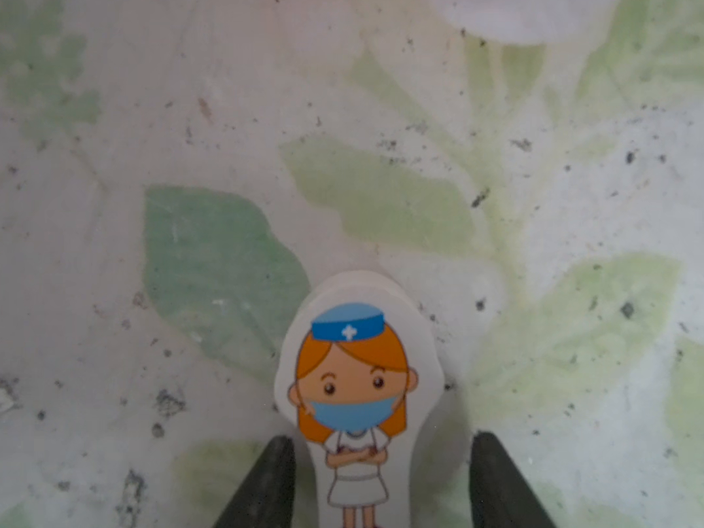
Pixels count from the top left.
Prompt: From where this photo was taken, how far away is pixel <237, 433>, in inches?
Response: 4.1 in.

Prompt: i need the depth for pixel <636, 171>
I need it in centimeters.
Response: 9.7 cm.

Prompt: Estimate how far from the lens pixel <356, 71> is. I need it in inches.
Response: 3.7 in.

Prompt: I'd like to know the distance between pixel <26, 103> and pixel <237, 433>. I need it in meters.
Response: 0.081 m.

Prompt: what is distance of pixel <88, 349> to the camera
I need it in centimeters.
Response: 10.3 cm.

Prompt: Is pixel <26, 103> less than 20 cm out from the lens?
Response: Yes.

